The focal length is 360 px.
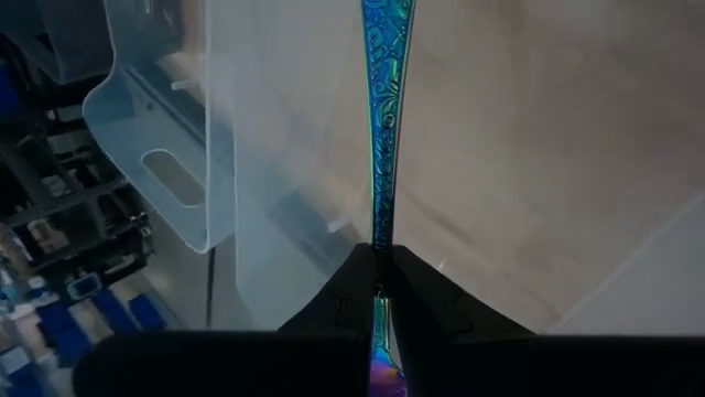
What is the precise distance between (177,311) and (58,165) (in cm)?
209.0

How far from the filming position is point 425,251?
193 mm

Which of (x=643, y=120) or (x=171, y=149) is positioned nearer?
(x=643, y=120)

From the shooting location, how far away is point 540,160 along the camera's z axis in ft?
0.449

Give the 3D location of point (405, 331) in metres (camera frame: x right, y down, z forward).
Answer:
(0.012, 0.031, 0.084)

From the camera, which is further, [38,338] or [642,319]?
[38,338]

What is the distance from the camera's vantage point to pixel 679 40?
10.0 cm

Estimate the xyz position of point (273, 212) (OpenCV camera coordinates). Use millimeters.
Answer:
(-53, 7, 235)

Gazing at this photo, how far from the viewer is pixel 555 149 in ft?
0.432

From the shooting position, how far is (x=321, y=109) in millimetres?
199

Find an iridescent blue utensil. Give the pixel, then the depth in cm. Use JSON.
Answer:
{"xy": [384, 131], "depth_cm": 8.8}

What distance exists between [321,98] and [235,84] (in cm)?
8.0

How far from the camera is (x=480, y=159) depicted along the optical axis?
0.499 ft

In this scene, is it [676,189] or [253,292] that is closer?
[676,189]

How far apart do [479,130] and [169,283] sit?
4500mm

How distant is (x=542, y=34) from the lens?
0.393 ft

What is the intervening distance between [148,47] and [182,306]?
171.89 inches

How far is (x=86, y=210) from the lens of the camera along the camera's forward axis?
10.540 ft
